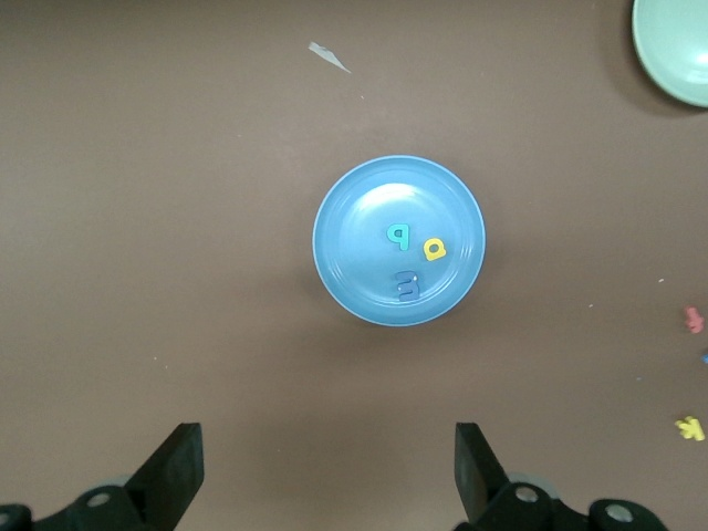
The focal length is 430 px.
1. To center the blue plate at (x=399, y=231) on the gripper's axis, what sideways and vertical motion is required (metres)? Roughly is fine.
Move the gripper 0.06 m to the right and 0.08 m up.
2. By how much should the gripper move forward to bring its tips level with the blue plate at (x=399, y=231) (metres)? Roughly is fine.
About 0.35 m.
